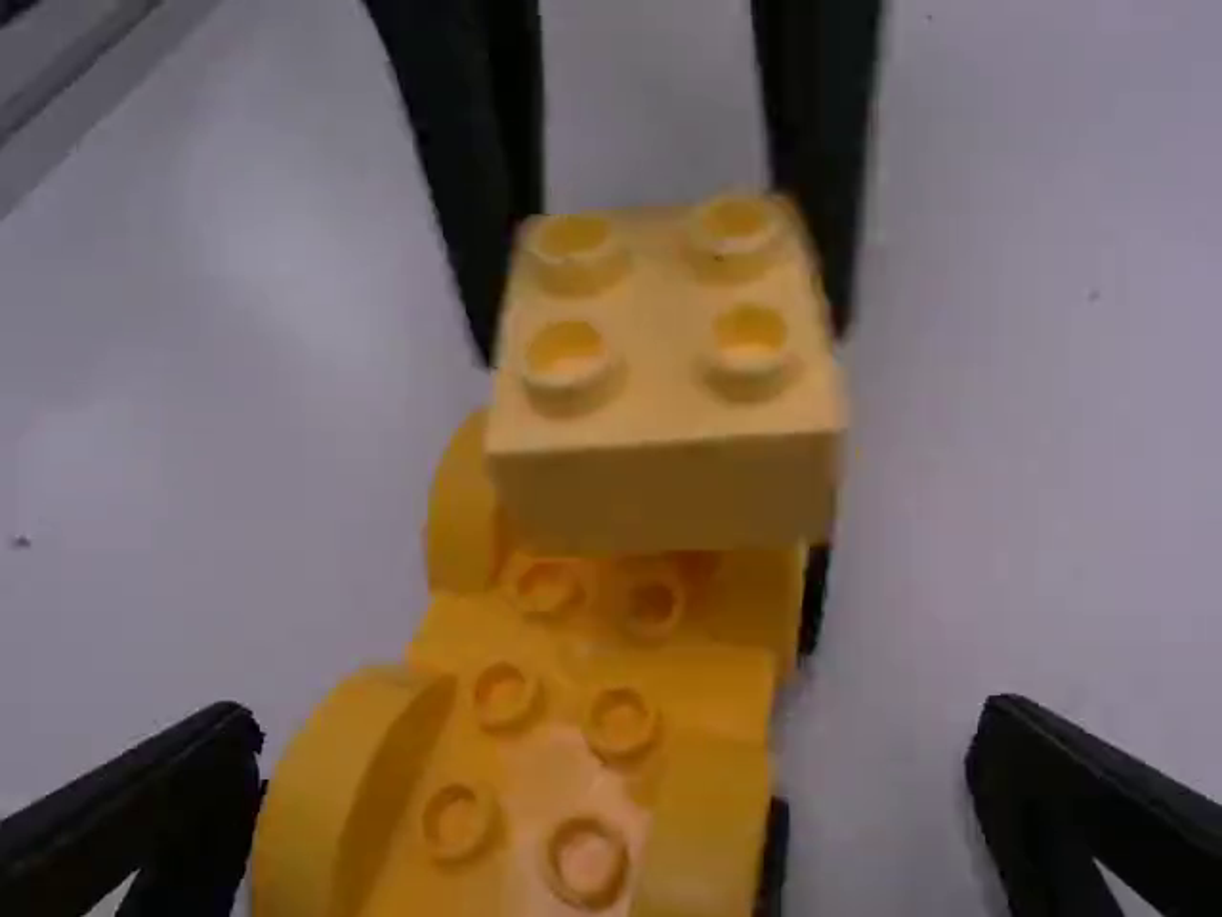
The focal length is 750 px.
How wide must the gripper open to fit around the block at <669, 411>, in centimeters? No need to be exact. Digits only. 3
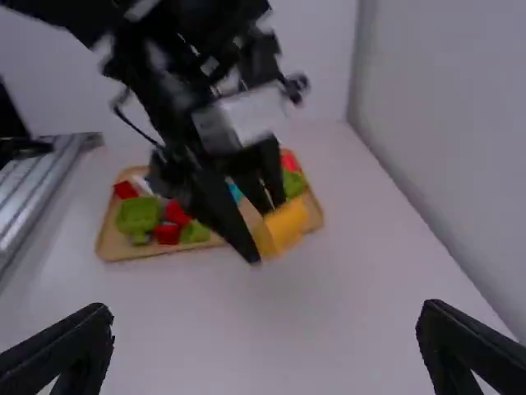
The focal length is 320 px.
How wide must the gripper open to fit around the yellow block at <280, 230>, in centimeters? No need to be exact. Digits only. 3
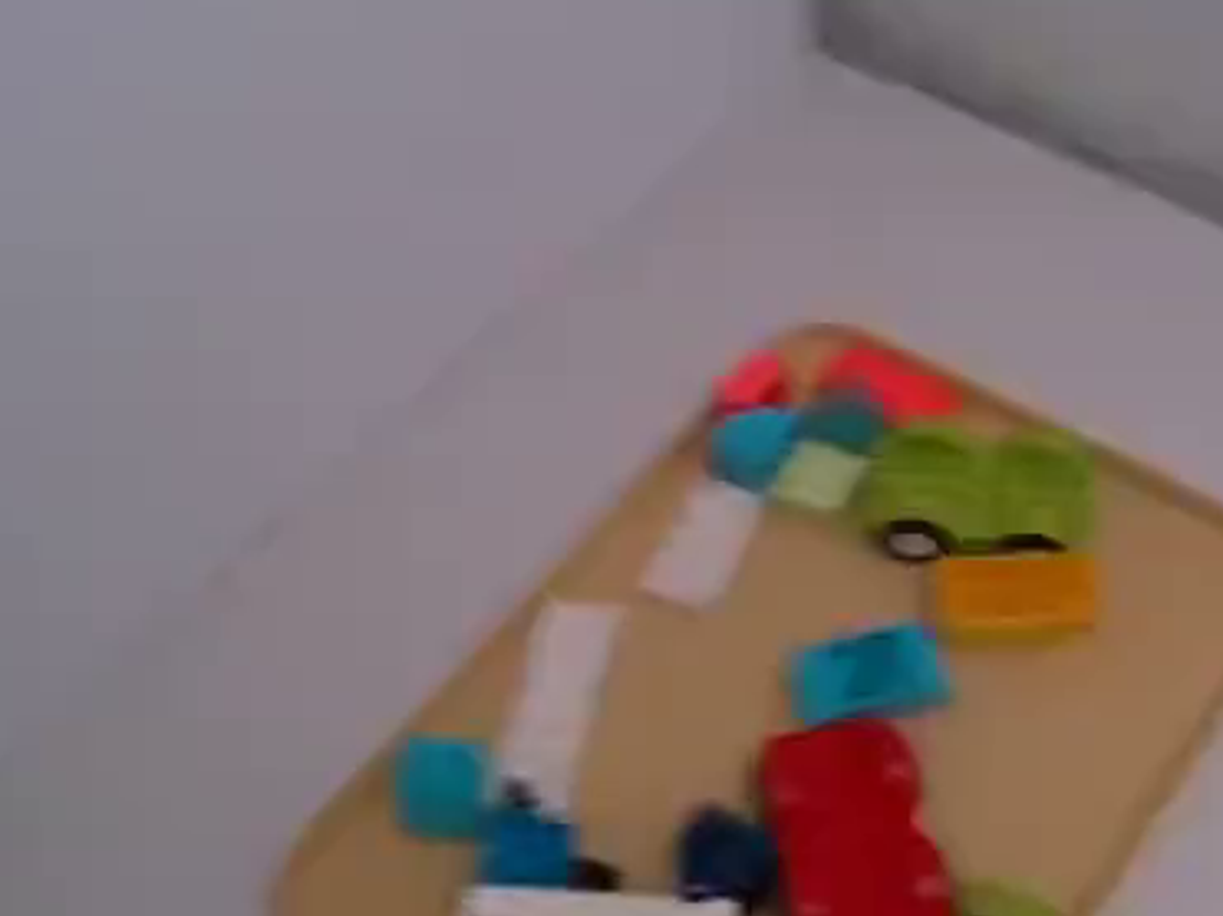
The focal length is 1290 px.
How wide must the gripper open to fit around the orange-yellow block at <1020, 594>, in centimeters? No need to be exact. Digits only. 3
